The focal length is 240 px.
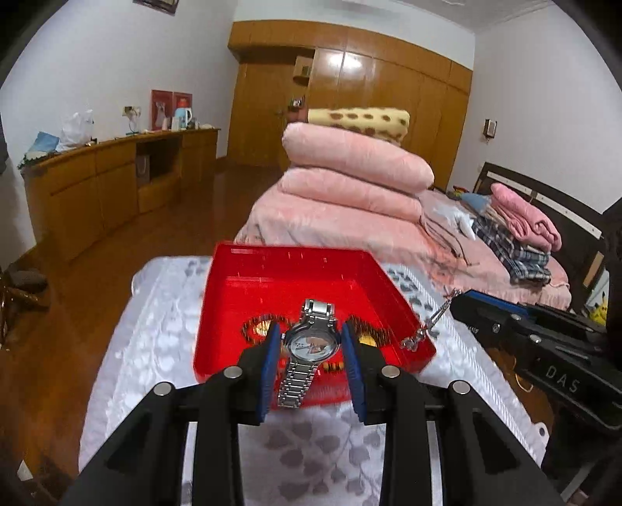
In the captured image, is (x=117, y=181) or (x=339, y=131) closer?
(x=339, y=131)

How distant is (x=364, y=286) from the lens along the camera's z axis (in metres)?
0.410

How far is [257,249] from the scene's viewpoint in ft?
1.176

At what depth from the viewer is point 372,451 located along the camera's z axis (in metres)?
0.181

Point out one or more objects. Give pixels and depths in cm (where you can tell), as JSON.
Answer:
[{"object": "grey leaf-patterned cloth", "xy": [311, 448], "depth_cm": 17.9}, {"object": "wooden sideboard", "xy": [109, 187]}, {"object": "red tin tray", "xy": [288, 269], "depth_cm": 38.8}, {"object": "silver metal watch", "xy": [309, 346], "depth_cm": 12.0}]

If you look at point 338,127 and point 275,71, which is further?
point 275,71

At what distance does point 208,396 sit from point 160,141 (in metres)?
2.302

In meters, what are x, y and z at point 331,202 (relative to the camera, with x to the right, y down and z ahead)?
(0.084, -0.256, 0.962)

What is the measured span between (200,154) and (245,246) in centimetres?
233.9

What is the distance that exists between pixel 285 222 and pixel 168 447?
0.771 metres

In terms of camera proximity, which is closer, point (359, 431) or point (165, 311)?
point (359, 431)

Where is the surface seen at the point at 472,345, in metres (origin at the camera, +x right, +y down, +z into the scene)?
(0.277, 0.139, 0.326)

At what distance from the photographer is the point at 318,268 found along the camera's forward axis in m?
0.401

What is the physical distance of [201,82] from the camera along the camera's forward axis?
214.3 centimetres

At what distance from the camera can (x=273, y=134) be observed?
11.025 ft

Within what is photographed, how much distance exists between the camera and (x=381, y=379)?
0.075 metres

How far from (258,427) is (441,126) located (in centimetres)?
375.8

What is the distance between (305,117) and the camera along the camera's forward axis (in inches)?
33.78
